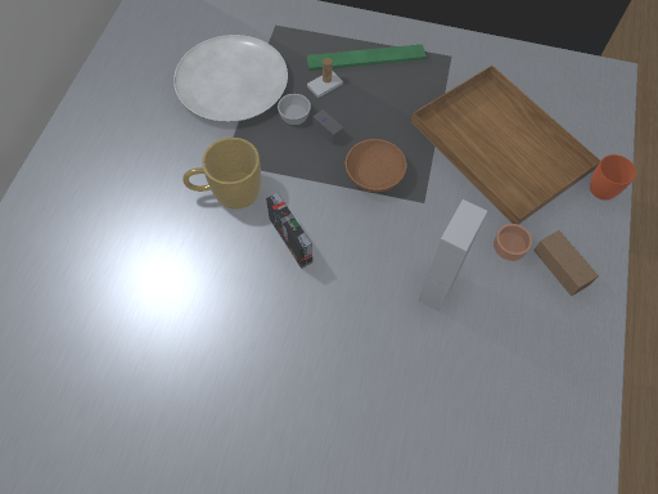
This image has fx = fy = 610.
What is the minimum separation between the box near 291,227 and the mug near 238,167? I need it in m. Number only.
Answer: 0.037
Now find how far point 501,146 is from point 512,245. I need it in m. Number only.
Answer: 0.207
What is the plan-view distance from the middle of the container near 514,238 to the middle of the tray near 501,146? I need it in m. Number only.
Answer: 0.210
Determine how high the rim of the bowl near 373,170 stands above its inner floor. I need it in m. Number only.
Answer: 0.027
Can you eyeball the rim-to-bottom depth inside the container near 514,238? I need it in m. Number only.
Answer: 0.021
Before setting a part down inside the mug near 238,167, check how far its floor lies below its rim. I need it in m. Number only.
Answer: 0.086
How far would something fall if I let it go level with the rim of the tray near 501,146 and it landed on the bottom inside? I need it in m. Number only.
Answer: 0.024
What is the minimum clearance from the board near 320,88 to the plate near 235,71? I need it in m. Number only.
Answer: 0.039
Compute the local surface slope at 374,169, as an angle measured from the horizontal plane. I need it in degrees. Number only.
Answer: 0
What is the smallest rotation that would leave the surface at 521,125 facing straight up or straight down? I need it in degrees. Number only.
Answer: 0
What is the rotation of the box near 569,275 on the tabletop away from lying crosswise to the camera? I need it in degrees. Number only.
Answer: 60
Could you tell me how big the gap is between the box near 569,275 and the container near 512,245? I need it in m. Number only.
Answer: 0.010
